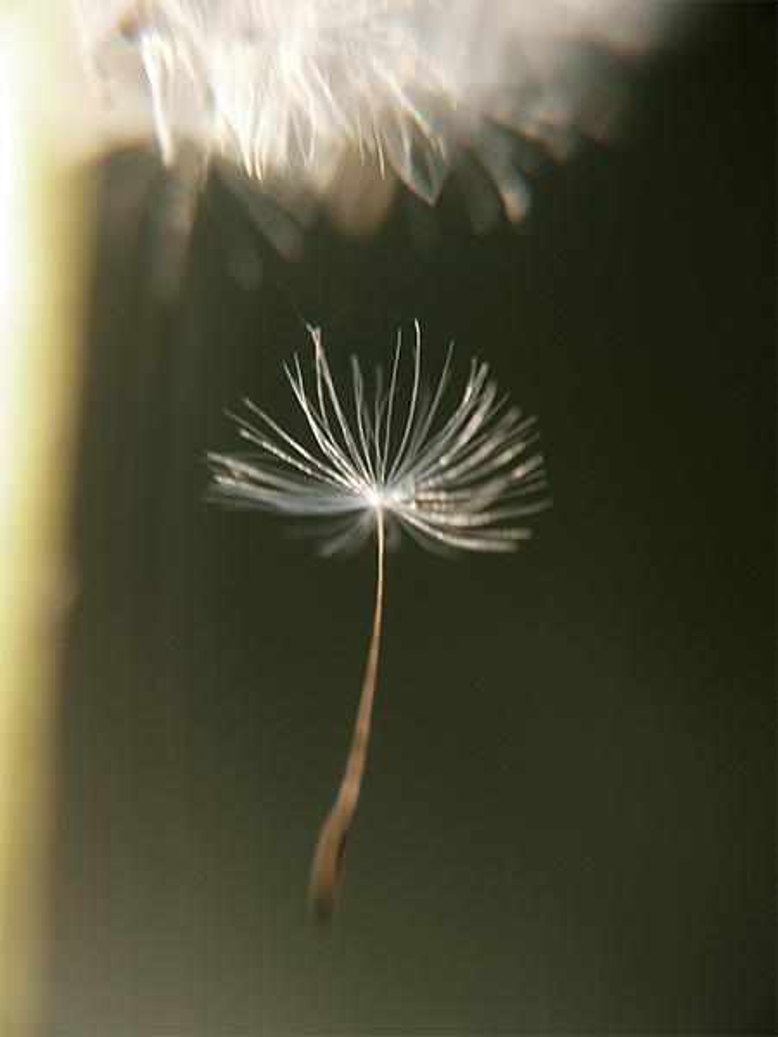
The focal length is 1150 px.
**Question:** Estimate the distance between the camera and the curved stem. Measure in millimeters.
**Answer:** 30

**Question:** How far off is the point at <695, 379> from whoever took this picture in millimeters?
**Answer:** 32

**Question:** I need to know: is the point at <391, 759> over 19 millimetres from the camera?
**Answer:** yep

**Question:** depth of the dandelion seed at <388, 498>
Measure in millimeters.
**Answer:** 29

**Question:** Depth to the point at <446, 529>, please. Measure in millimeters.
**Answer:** 30

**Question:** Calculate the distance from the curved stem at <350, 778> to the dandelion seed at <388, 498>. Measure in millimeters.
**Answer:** 7

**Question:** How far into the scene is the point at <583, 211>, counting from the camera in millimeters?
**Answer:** 31

